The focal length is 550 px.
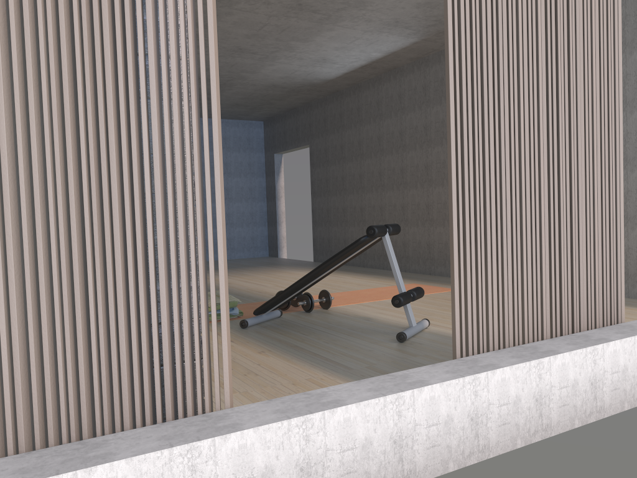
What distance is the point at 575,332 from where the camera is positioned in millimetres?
2504

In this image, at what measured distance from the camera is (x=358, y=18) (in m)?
5.51

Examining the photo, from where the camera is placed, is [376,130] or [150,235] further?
[376,130]

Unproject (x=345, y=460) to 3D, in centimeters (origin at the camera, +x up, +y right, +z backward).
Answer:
(-66, 8, -165)

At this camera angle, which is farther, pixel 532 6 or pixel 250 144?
pixel 250 144

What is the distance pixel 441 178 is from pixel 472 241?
4788mm

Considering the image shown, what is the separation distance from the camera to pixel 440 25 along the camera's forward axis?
5.78 m

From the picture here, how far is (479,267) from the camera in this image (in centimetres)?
219

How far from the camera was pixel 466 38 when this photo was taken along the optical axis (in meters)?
2.14

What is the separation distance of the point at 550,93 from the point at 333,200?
670cm

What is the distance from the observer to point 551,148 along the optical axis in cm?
239

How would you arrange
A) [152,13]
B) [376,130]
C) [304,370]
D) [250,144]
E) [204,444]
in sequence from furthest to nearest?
[250,144]
[376,130]
[304,370]
[152,13]
[204,444]

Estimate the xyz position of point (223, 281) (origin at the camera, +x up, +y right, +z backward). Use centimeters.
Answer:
(-13, -29, -166)

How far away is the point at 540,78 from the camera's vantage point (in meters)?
2.35

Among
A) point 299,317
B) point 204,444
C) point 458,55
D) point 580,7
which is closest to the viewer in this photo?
point 204,444

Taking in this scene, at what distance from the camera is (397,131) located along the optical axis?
24.7ft

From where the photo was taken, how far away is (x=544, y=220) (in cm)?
238

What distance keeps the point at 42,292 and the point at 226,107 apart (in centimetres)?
873

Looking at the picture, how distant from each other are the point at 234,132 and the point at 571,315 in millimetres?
9243

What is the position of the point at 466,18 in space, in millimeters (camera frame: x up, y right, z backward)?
(855, 575, -2138)

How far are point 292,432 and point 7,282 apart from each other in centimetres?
85

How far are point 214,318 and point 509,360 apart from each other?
113 cm

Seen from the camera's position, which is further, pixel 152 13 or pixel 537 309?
pixel 537 309
